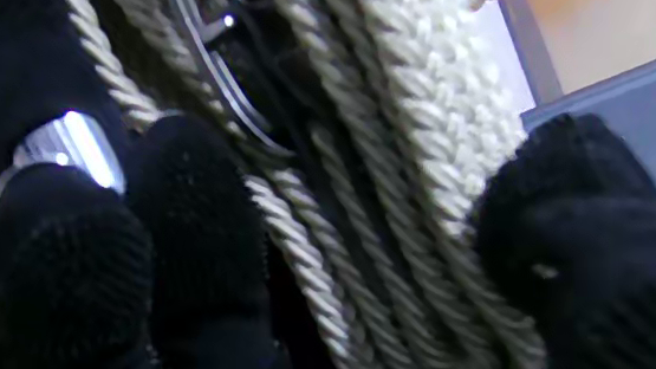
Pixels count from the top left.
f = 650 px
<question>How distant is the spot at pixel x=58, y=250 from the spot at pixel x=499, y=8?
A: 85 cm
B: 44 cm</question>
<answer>B</answer>
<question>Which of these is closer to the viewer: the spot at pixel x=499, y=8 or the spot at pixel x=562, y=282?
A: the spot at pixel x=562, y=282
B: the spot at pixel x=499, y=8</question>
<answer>A</answer>
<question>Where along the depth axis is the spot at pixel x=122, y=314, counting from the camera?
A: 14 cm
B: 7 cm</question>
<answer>B</answer>
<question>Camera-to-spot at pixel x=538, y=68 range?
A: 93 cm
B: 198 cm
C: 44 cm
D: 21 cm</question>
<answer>C</answer>
